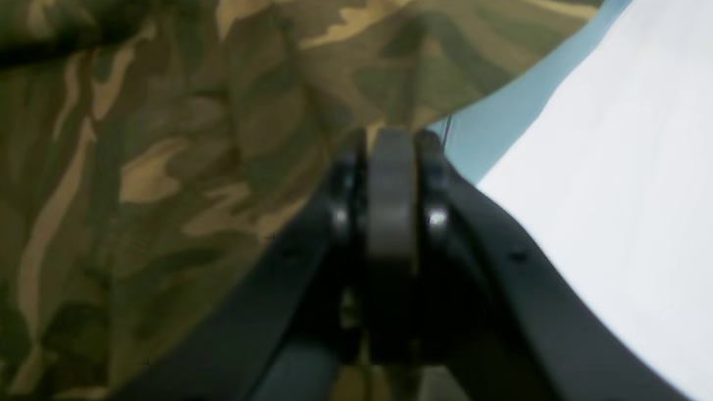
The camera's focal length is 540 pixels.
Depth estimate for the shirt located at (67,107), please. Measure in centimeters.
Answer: Somewhere near 22.1 centimeters.
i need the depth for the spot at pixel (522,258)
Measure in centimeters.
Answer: Close to 8.0 centimeters.
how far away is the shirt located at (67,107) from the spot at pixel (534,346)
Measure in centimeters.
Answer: I get 21.4 centimeters.
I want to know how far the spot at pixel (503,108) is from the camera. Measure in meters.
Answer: Somewhere near 0.203 meters.
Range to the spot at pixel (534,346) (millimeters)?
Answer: Close to 62 millimeters.
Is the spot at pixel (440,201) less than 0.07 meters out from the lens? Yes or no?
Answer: No.
